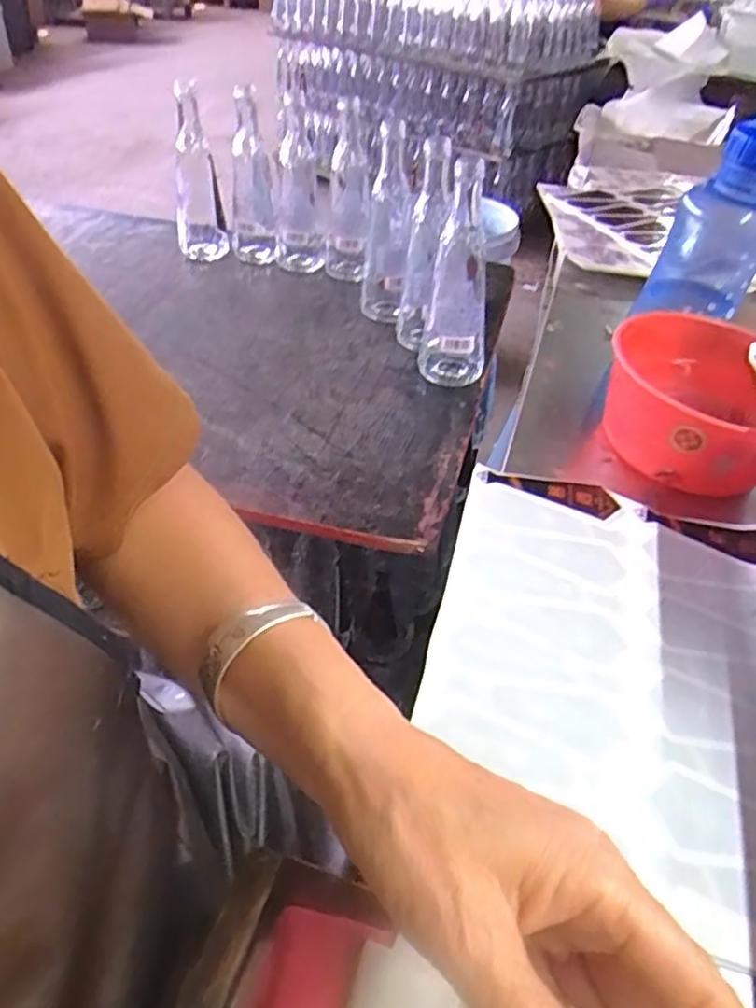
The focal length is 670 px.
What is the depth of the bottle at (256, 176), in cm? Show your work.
Opposite edges: (251, 88), (254, 265)
True size ≈ 23.4 cm
Size in pixels = √((254 - 251)² + (265 - 88)²) = 177 px
Distance from the camera = focal length × true size / size in pixels = 670 × 23.4 / 177 = 88.6 cm
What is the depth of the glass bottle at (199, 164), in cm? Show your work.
Opposite edges: (177, 81), (207, 263)
True size ≈ 24.9 cm
Size in pixels = √((207 - 177)² + (263 - 81)²) = 184 px
Distance from the camera = focal length × true size / size in pixels = 670 × 24.9 / 184 = 90.7 cm
